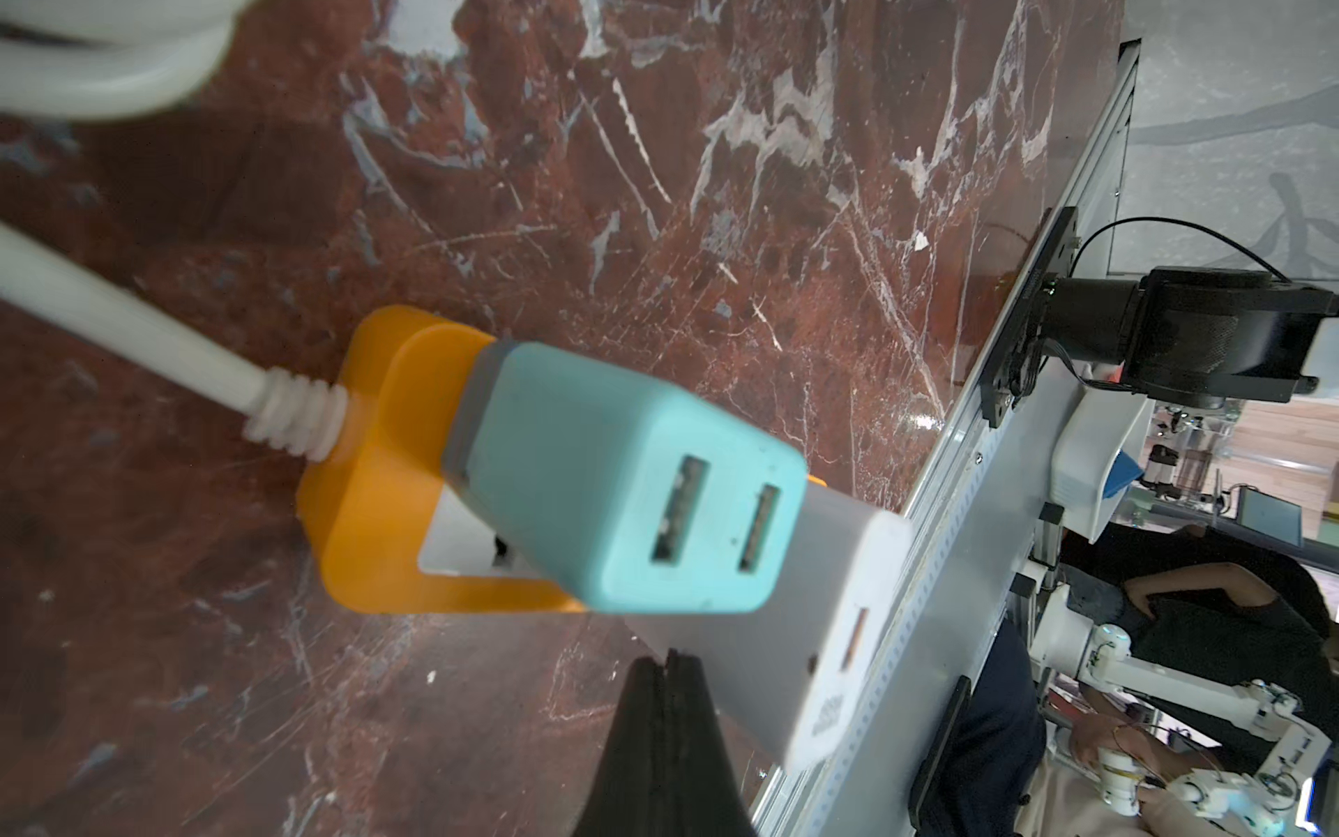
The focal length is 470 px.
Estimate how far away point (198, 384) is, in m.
0.071
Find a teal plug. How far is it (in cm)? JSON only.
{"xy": [644, 495], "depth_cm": 5.1}
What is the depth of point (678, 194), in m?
0.140
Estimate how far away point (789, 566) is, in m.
0.089
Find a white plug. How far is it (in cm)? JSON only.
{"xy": [788, 658], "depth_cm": 8.6}
